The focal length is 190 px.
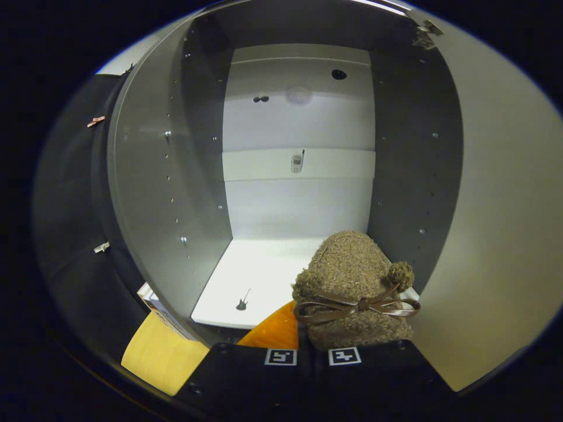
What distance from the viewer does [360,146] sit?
0.378 meters

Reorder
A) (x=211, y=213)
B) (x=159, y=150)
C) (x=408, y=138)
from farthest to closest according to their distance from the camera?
1. (x=211, y=213)
2. (x=408, y=138)
3. (x=159, y=150)

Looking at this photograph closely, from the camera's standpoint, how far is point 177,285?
0.210 m

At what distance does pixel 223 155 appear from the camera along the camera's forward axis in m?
0.403

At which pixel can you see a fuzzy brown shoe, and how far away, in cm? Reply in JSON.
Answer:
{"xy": [351, 264], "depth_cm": 13.2}

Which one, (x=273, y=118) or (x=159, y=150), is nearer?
(x=159, y=150)

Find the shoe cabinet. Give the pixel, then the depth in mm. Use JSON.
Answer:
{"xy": [150, 175], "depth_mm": 184}

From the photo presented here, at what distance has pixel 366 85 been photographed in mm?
328

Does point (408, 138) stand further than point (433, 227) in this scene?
Yes

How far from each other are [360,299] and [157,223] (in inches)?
8.84

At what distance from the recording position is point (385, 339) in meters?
0.068

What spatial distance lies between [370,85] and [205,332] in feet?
2.163

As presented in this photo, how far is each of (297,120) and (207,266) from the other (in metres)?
0.374

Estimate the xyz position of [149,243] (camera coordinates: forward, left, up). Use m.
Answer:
(0.177, 0.151, -0.039)

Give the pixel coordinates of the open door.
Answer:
(508, 234)

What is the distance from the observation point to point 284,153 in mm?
396

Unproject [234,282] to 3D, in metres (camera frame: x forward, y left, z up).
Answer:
(0.287, 0.080, -0.131)

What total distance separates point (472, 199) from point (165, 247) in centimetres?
35.7

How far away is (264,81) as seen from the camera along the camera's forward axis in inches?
13.63

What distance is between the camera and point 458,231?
14.8 centimetres
